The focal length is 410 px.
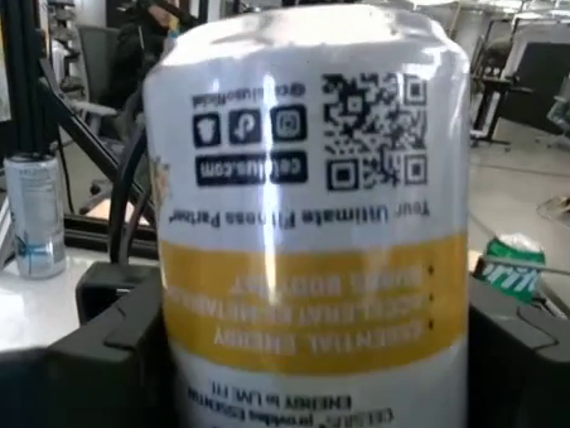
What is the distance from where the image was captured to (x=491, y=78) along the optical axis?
5.23 meters

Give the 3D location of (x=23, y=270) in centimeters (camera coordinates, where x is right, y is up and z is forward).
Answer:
(-33.4, -7.2, 50.4)

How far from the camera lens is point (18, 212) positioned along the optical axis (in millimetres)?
473

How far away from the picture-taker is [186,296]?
6.6 centimetres

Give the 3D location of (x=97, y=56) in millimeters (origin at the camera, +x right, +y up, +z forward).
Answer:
(-1202, 1012, 2535)

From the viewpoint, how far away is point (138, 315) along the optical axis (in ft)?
0.23

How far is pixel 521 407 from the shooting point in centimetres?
6.8

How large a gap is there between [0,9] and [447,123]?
611mm

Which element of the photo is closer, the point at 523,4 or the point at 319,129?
the point at 319,129

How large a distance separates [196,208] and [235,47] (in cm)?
2.5

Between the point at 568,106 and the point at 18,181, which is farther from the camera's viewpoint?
the point at 568,106

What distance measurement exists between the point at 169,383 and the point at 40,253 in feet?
1.67

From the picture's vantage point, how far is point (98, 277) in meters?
0.15

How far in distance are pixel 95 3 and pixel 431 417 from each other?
4.83 m

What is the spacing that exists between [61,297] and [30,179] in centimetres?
14.6

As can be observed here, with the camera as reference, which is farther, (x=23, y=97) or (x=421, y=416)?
(x=23, y=97)

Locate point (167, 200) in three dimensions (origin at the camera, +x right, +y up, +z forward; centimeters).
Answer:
(-2.0, 0.2, 6.7)

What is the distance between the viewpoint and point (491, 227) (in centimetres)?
323.1

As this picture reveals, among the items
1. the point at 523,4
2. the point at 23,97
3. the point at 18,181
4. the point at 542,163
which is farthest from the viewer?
the point at 542,163

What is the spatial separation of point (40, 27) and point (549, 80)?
233.17 inches

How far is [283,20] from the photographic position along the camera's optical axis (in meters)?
0.06

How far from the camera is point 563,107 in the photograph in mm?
5047

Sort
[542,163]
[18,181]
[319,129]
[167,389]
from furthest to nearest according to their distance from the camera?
[542,163], [18,181], [167,389], [319,129]
